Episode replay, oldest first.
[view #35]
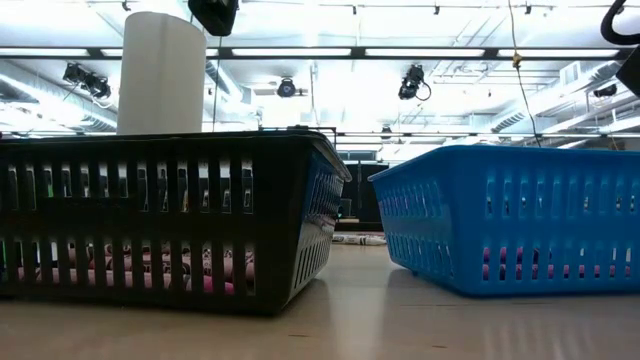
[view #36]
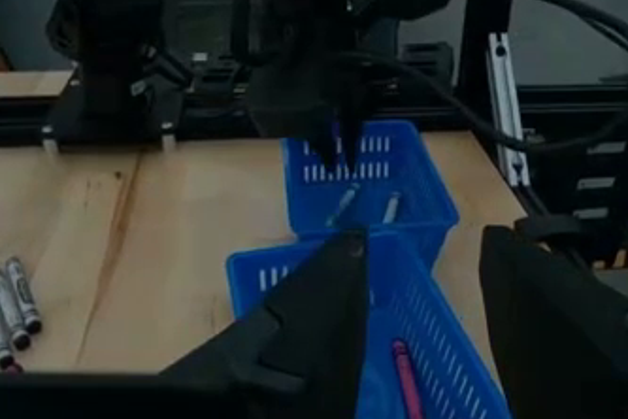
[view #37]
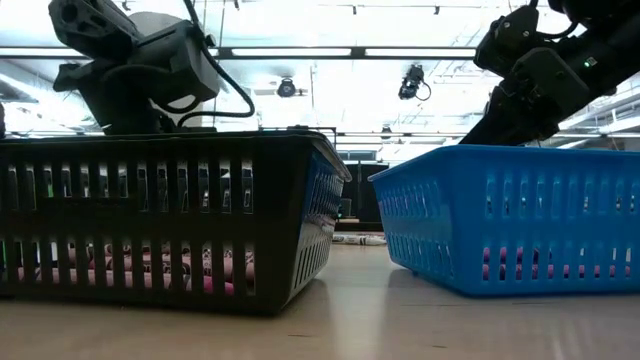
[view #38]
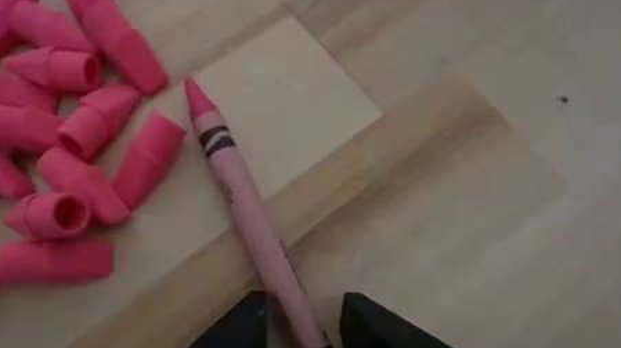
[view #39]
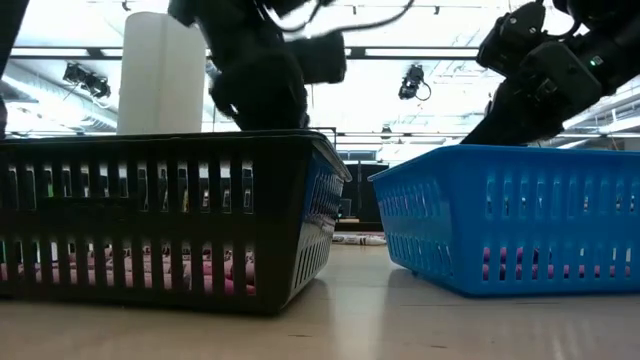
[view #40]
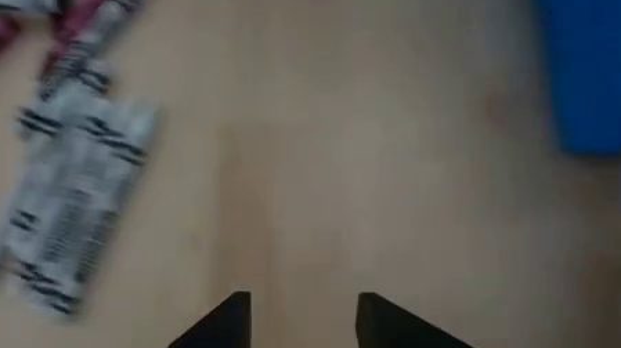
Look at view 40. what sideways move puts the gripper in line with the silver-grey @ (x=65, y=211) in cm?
It comes to 8.7 centimeters left.
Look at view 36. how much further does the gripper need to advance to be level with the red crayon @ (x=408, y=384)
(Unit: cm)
18.6 centimeters forward.
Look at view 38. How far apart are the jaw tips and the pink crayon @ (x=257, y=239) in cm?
roughly 2.2 centimeters
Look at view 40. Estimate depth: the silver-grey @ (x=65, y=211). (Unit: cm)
Depth: 17.0 centimeters.
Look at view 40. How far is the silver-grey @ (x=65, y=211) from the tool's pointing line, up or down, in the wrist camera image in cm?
A correction of 0.6 centimeters up.
